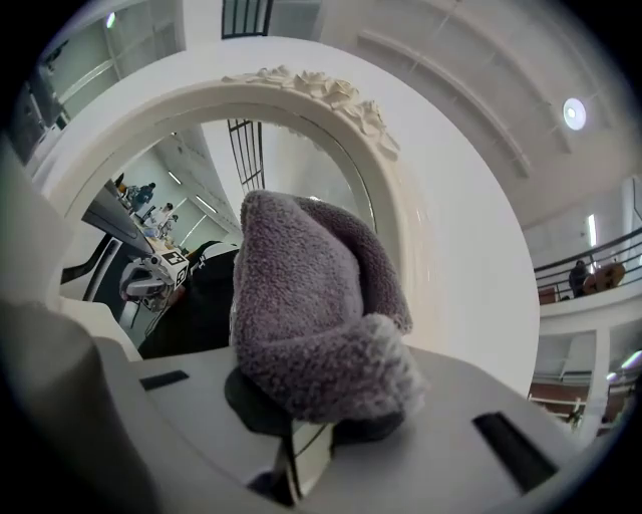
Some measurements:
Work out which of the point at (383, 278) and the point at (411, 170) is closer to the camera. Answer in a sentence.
In the comparison between the point at (383, 278) and the point at (411, 170), the closer to the camera is the point at (383, 278).
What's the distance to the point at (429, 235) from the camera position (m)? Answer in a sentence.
Judging by eye, the point at (429, 235) is 0.120m from the camera.
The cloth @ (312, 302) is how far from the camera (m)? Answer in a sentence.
The picture puts the cloth @ (312, 302) at a depth of 0.070m.
